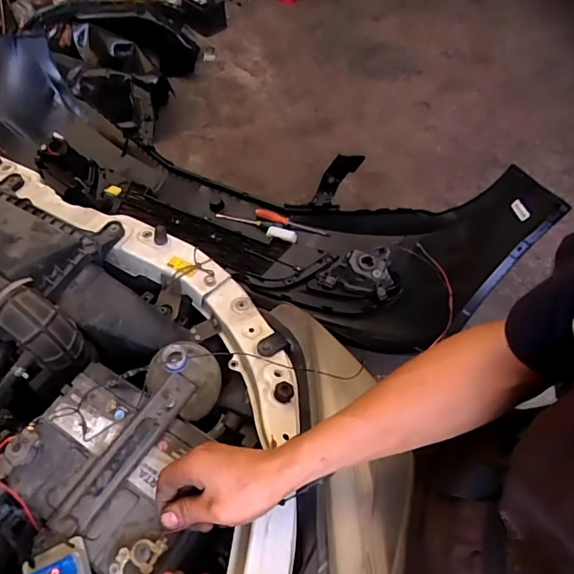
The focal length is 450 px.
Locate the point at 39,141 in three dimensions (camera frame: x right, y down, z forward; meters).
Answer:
(-0.942, -0.554, 1.601)

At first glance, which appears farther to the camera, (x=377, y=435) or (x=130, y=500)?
(x=130, y=500)

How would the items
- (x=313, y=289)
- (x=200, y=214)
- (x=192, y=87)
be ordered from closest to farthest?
1. (x=313, y=289)
2. (x=200, y=214)
3. (x=192, y=87)

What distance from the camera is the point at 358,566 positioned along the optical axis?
1.414 feet

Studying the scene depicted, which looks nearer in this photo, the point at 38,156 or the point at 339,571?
the point at 339,571

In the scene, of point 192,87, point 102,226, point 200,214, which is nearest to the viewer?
point 102,226

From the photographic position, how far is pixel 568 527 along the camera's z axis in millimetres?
252

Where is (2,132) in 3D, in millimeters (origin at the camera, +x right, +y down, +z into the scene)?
(-1046, -567, 1531)

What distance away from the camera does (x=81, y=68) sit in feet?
6.747

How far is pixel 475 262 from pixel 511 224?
4.60 inches

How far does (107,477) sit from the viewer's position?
1.572 ft

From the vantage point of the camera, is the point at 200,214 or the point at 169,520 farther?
the point at 200,214

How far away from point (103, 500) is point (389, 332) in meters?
0.903

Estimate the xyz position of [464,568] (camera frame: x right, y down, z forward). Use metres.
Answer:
(0.139, 0.223, 0.377)

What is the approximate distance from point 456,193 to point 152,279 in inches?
64.05

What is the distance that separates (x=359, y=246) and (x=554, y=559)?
1.181m

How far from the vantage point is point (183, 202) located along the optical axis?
159.6cm

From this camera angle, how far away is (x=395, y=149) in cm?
206.4

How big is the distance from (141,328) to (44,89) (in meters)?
1.386

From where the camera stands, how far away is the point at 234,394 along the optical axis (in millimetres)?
636

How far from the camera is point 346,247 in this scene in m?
1.415

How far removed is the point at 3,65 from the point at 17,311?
139.2cm

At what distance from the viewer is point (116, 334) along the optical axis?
665 millimetres
